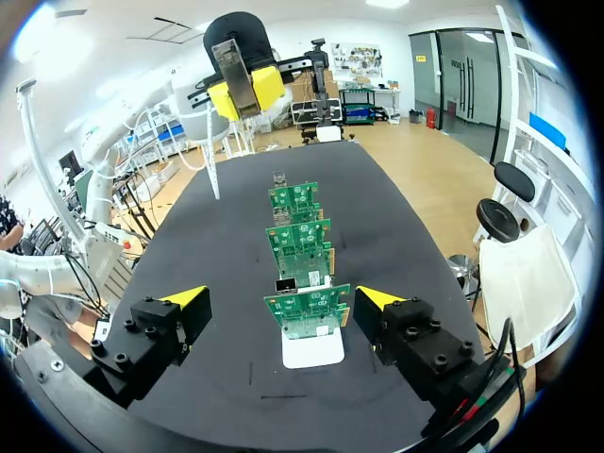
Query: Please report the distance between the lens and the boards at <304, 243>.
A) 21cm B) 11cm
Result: A
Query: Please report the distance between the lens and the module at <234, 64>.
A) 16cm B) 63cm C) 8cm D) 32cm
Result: C
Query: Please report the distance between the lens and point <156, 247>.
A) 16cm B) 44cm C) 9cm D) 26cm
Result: B
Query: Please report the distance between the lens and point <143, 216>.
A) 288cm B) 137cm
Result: B
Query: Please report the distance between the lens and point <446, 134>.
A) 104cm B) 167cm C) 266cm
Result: C
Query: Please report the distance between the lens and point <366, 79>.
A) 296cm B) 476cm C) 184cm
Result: A
